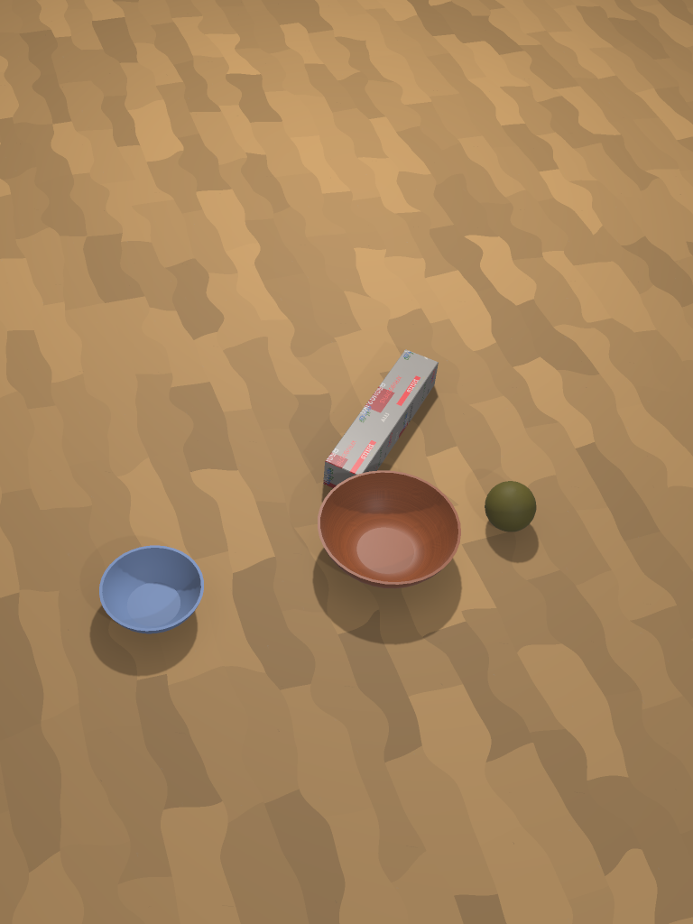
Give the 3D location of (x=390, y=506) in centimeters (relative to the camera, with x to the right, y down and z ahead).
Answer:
(4.9, 5.0, 123.8)

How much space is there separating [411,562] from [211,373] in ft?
1.21

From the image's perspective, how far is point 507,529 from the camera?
1218 millimetres

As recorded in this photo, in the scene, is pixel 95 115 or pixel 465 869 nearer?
pixel 465 869

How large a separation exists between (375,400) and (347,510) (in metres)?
0.16

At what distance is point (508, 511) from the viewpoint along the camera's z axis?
120.4 cm

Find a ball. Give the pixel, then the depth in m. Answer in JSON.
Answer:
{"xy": [510, 506], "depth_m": 1.204}

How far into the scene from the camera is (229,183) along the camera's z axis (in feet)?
5.40

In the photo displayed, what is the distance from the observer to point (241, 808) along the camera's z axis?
1.01 metres

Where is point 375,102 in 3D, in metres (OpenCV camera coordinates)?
(0.048, -0.590, 1.821)

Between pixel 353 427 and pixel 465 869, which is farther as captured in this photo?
pixel 353 427

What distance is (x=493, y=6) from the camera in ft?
6.79

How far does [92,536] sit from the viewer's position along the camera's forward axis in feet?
3.94

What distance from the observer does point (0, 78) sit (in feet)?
5.88

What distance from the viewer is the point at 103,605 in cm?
110.3

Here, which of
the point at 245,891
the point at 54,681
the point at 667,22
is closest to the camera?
the point at 245,891

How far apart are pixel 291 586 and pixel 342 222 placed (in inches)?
25.29

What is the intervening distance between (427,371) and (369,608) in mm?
331
